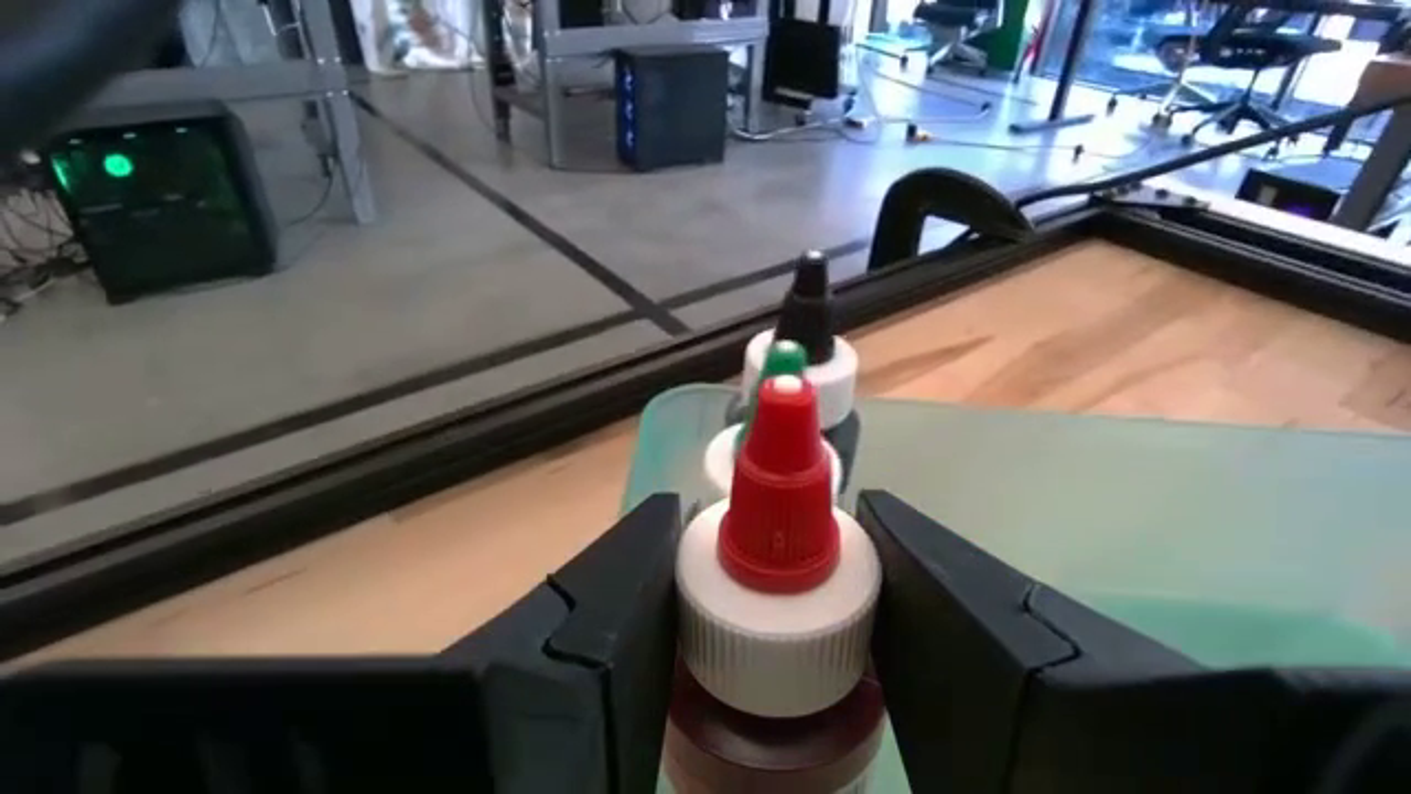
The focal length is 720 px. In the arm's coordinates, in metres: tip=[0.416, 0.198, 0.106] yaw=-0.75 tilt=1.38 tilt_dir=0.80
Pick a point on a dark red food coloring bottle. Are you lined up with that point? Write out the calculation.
Dark red food coloring bottle: pixel (772, 554)
Going straight down, the gripper lands: below the picture
Error right in the picture ~ -0.003 m
Error up in the picture ~ -0.020 m (as if seen from straight overhead; perspective puts the point's pixel above the landing spot)
Picture right, in the arm's axes = (cos(yaw), sin(yaw)) = (cos(-0.75), sin(-0.75)) = (0.732, -0.682)
Picture up, in the arm's axes = (-sin(yaw), cos(yaw)) = (0.682, 0.732)
Move = error right * picture right + error up * picture up = -0.003 * (0.732, -0.682) + (-0.020) * (0.682, 0.732) = (-0.016, -0.013) m
Target = tip + move = (0.416, 0.198) + (-0.016, -0.013) = (0.400, 0.185) m
Length of the move = sqrt((-0.016)**2 + (-0.013)**2) = 0.021 m
Lined up (within 0.02 m)? 0.021 >= 0.02, so no
